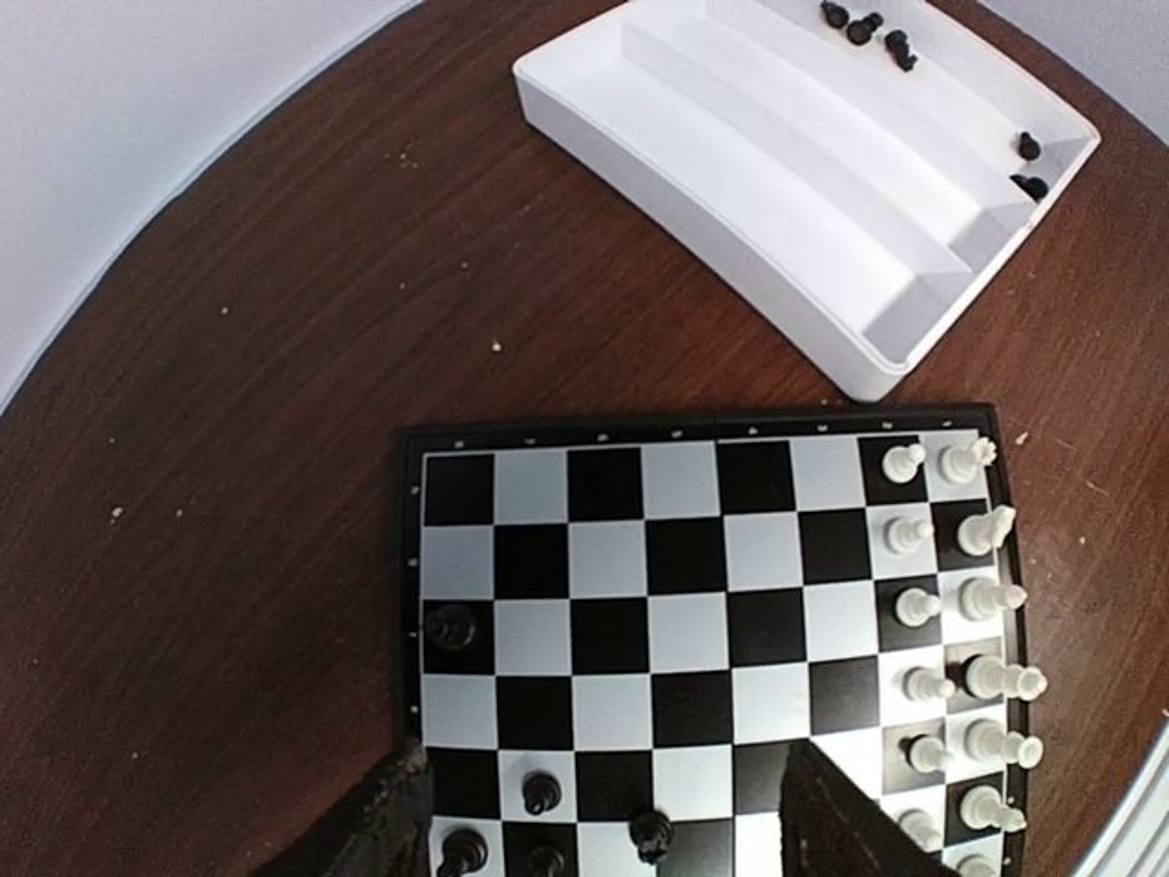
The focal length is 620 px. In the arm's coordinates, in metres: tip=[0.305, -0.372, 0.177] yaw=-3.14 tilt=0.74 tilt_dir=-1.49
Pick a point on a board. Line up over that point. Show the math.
Board: pixel (680, 585)
Where the gripper would land: (633, 701)
Gap right in the image ≈ 0.019 m
Gap up in the image ≈ 0.047 m
Image right, in the arm's axes = (cos(yaw), sin(yaw)) = (cos(-3.14), sin(-3.14)) = (-1.000, -0.002)
Image up, in the arm's axes = (-sin(yaw), cos(yaw)) = (0.002, -1.000)
Move = gap right * image right + gap up * image up = 0.019 * (-1.000, -0.002) + 0.047 * (0.002, -1.000) = (-0.019, -0.047) m
Goal = tip + move = (0.305, -0.372) + (-0.019, -0.047) = (0.286, -0.419) m
Length of the move = sqrt((-0.019)^2 + (-0.047)^2) = 0.051 m
Already lined up (within 0.02 m)? 0.051 >= 0.02, so no
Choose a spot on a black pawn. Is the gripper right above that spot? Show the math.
Black pawn: pixel (541, 790)
Where the gripper would land: (633, 701)
Gap right in the image ≈ -0.037 m
Gap up in the image ≈ -0.038 m
Image right, in the arm's axes = (cos(yaw), sin(yaw)) = (cos(-3.14), sin(-3.14)) = (-1.000, -0.002)
Image up, in the arm's axes = (-sin(yaw), cos(yaw)) = (0.002, -1.000)
Move = gap right * image right + gap up * image up = -0.037 * (-1.000, -0.002) + (-0.038) * (0.002, -1.000) = (0.037, 0.038) m
Goal = tip + move = (0.305, -0.372) + (0.037, 0.038) = (0.342, -0.334) m
Length of the move = sqrt(0.037^2 + 0.038^2) = 0.053 m
Lined up (within 0.02 m)? 0.053 >= 0.02, so no
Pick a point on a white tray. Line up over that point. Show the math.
White tray: pixel (837, 181)
Where the gripper would land: (633, 701)
Gap right in the image ≈ 0.113 m
Gap up in the image ≈ 0.252 m
Image right, in the arm's axes = (cos(yaw), sin(yaw)) = (cos(-3.14), sin(-3.14)) = (-1.000, -0.002)
Image up, in the arm's axes = (-sin(yaw), cos(yaw)) = (0.002, -1.000)
Move = gap right * image right + gap up * image up = 0.113 * (-1.000, -0.002) + 0.252 * (0.002, -1.000) = (-0.112, -0.252) m
Goal = tip + move = (0.305, -0.372) + (-0.112, -0.252) = (0.193, -0.624) m
Length of the move = sqrt((-0.112)^2 + (-0.252)^2) = 0.276 m
Already lined up (within 0.02 m)? 0.276 >= 0.02, so no
